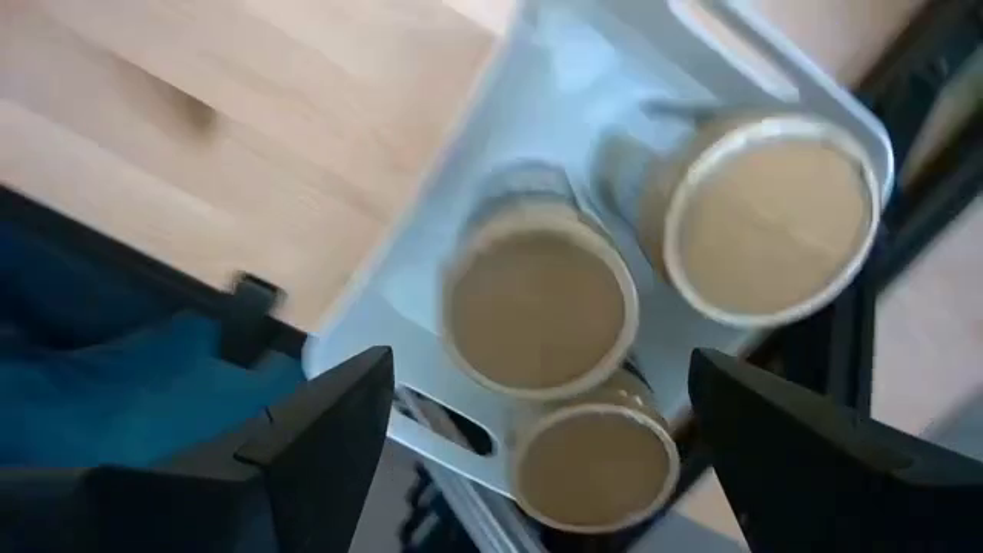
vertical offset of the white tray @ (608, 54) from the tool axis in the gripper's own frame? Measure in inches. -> The gripper should go 2.8 in up.
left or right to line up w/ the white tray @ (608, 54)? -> My answer: right.
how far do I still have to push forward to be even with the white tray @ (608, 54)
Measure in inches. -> Roughly 5.8 in ahead of the tips.
